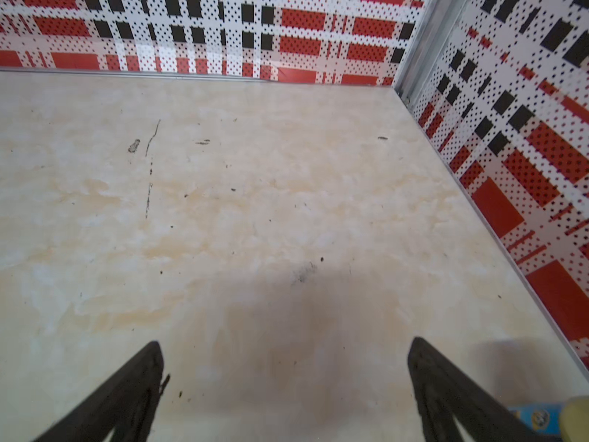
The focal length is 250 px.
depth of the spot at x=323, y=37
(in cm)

39.6 centimetres

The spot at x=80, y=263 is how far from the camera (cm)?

19.1 centimetres

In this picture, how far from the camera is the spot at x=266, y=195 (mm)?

256 millimetres

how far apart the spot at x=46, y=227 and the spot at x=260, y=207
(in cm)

18.7 centimetres

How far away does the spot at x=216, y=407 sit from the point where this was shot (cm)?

15.5 centimetres

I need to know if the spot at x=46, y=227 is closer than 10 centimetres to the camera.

no

